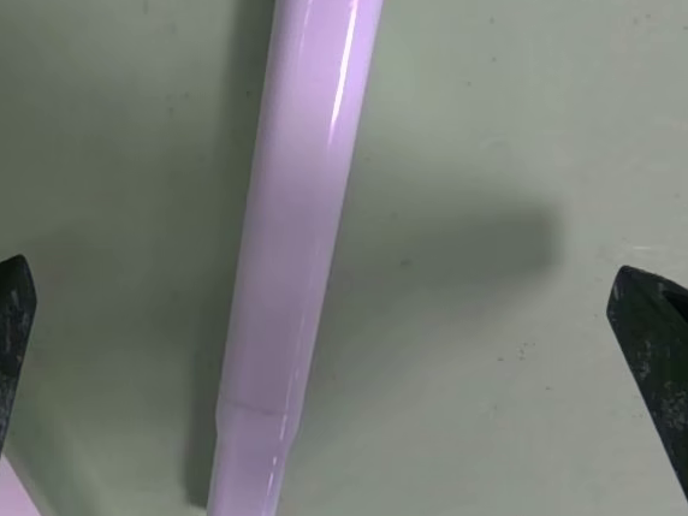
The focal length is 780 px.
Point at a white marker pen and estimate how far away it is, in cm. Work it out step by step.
Pixel: (298, 215)
Edge pixels: (247, 208), (340, 222)
Apparent size = √((340 − 247)² + (222 − 208)²) = 94 px
True size ≈ 1.6 cm
Depth = focal length × true size / apparent size = 780 × 1.6 / 94 = 13.3 cm
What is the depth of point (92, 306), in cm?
15.0
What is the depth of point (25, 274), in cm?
12.2
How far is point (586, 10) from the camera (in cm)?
12.6
